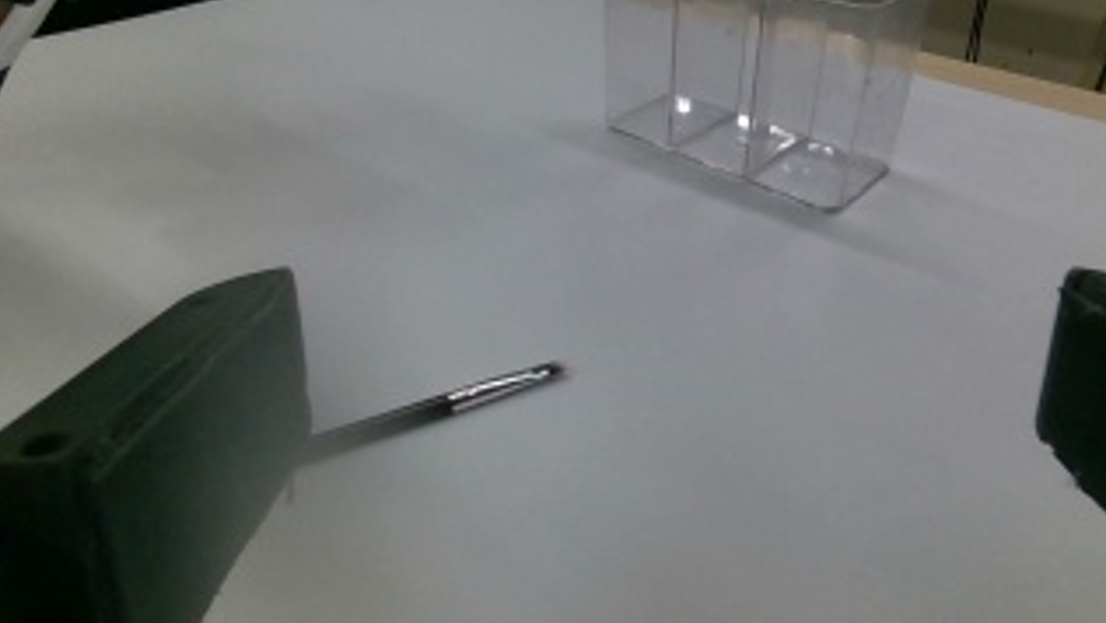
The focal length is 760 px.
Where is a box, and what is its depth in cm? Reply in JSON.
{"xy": [764, 43], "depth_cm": 29.1}
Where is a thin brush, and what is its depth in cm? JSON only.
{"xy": [449, 404], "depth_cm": 22.0}
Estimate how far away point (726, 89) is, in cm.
31.4
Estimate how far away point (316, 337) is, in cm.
24.6
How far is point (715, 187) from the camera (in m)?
0.326
